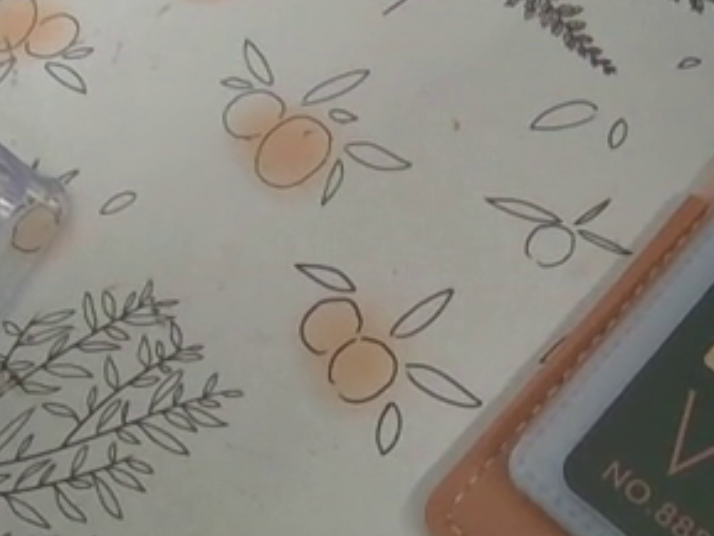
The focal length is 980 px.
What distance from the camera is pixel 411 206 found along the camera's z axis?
0.470 ft

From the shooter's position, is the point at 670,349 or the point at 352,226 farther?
the point at 352,226

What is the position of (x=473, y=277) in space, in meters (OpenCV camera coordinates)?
(0.016, 0.001, 0.137)

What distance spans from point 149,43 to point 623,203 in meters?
0.08

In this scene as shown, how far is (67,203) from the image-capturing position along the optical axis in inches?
6.01

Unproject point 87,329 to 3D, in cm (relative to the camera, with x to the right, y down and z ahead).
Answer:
(-4.0, 0.9, 14.3)

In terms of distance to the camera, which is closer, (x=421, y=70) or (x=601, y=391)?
(x=601, y=391)

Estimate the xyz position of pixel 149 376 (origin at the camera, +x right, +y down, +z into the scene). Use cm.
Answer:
(-3.0, 1.6, 13.9)

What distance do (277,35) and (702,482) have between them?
0.09 meters

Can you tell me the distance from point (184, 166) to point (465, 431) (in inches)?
2.38

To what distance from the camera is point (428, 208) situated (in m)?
0.14

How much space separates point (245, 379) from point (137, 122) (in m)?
0.05

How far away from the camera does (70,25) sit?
0.549ft

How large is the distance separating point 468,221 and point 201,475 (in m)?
0.05

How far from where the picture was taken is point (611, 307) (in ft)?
0.43

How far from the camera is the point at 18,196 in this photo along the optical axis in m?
0.15

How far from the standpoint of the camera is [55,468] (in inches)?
5.34

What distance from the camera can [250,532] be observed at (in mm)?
128

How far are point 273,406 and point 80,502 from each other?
30 mm

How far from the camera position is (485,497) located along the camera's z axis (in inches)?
4.86

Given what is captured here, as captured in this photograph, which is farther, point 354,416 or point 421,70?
point 421,70
